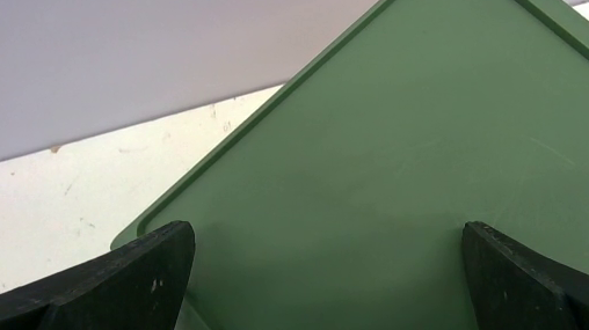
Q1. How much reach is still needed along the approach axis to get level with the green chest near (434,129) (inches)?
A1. 1.2 inches

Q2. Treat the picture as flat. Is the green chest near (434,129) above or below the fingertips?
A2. above

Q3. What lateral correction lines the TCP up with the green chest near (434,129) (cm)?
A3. 3.7 centimetres right

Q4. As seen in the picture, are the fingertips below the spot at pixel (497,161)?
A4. yes

